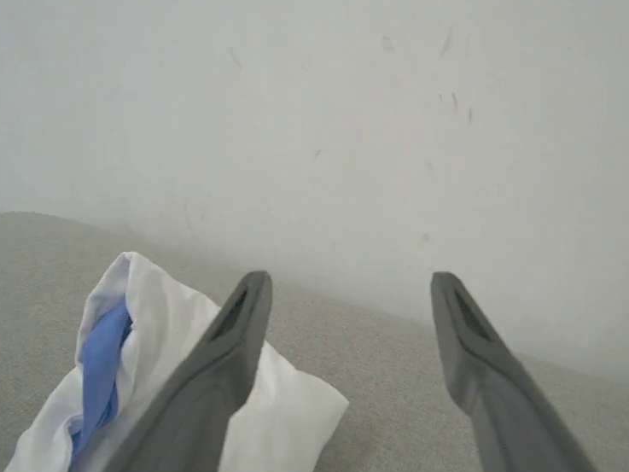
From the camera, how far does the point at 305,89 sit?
1.627 ft

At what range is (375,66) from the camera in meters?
0.44

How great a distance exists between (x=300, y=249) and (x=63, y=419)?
41.7 centimetres

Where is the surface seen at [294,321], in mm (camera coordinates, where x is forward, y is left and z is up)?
(399, 18, -80)

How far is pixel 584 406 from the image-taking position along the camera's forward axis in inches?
12.47

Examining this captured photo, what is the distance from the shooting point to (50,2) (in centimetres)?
64.5

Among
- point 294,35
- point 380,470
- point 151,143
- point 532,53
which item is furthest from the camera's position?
point 151,143

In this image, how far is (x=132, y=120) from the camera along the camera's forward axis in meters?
0.67

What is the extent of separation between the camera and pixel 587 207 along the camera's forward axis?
0.40 m

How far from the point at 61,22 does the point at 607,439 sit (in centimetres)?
84.3

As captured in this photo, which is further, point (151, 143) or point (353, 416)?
point (151, 143)

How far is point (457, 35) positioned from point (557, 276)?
0.28 meters

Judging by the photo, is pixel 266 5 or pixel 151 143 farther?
pixel 151 143

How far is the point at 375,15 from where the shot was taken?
42.2cm

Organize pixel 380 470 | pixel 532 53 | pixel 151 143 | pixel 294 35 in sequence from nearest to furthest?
1. pixel 380 470
2. pixel 532 53
3. pixel 294 35
4. pixel 151 143

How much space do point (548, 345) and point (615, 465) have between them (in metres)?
0.22

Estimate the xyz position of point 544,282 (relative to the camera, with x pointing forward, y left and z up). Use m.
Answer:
(0.448, -0.257, -0.052)

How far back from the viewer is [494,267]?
471 millimetres

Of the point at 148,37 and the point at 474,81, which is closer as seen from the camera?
the point at 474,81

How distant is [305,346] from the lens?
1.201 ft

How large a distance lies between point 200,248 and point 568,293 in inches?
21.88

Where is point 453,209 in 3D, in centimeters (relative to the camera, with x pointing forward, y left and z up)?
(46.7, -15.9, 3.0)

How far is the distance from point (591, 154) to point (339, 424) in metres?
0.33
